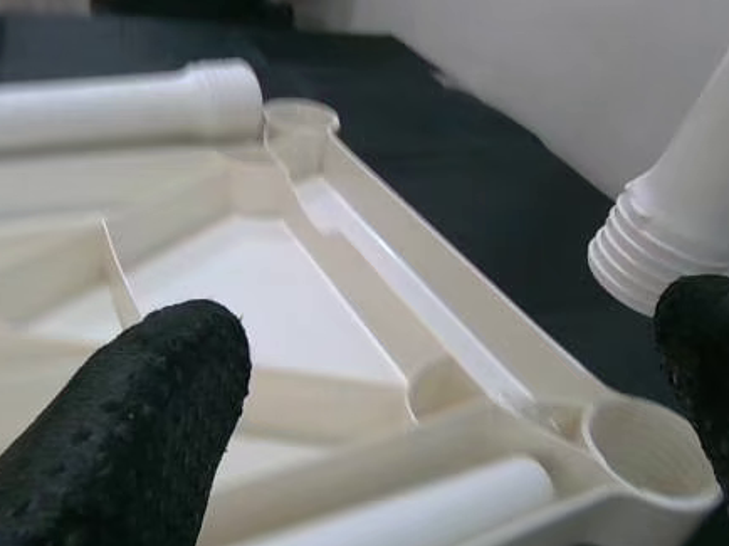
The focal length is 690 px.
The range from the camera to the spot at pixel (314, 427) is two hundred sixty-four millimetres.
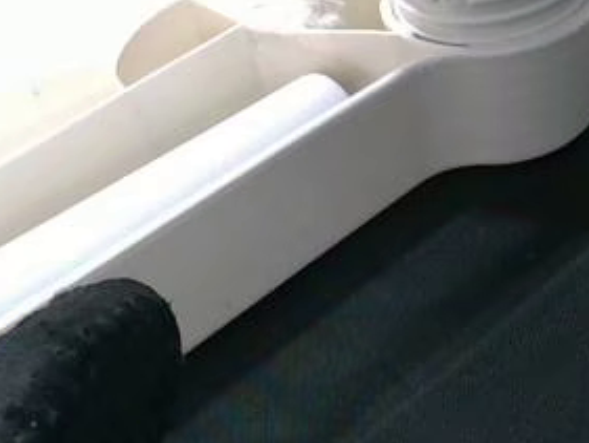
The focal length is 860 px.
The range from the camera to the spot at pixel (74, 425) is seventy-four millimetres.
